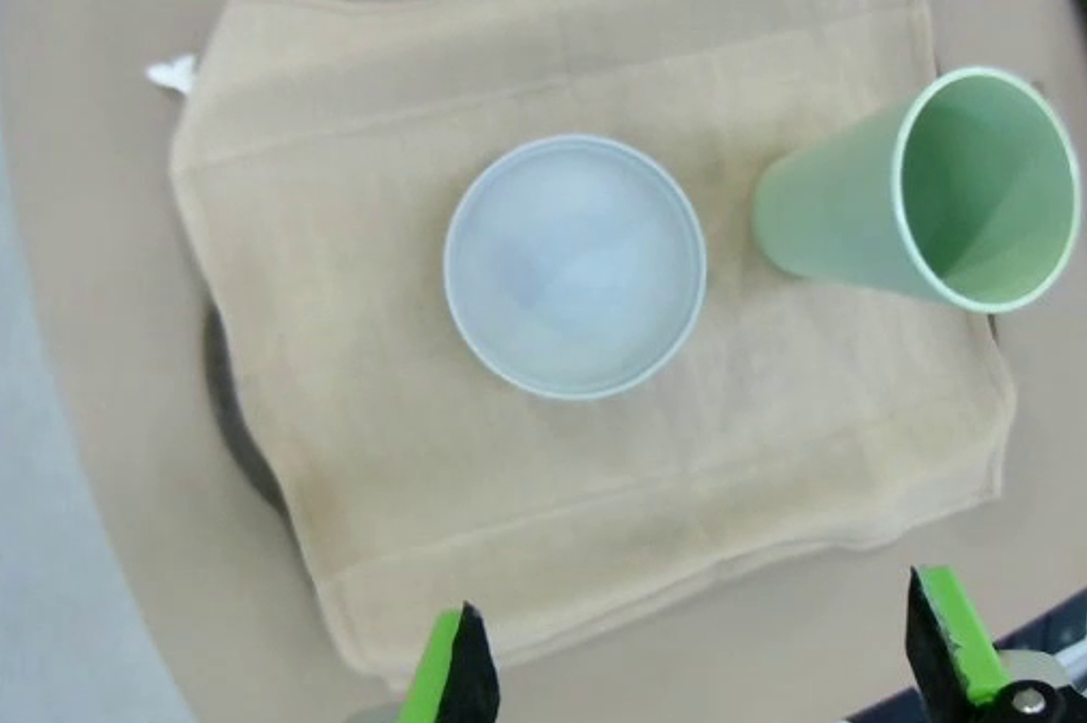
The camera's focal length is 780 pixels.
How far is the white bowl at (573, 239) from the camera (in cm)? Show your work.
Actual size ≈ 12.5 cm
Edge pixels: (574, 134), (574, 399)
Size in the image = 399 - 134 = 265 px
Depth = focal length × actual size / size in the image = 780 × 12.5 / 265 = 36.8 cm
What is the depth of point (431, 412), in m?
0.368
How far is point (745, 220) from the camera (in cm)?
41.2
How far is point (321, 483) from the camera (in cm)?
35.4
